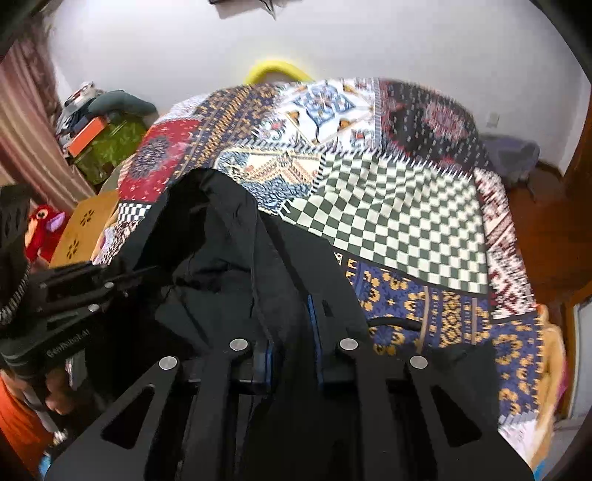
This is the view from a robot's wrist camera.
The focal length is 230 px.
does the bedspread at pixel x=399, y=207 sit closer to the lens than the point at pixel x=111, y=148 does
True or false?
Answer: true
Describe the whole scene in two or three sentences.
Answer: Black gripper fingers reach over a bed where a dark piece of cloth is bunched up and partly raised. The bed has a patchwork cover with floral, checked and other patterned panels. Behind it is a pale wall, with a pile of assorted things and a striped curtain on the left.
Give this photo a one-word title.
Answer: Patchwork
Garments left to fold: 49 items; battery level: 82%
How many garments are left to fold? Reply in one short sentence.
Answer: There are 49 items left to fold.
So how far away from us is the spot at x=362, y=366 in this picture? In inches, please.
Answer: approximately 2.5in
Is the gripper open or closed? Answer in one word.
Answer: Open
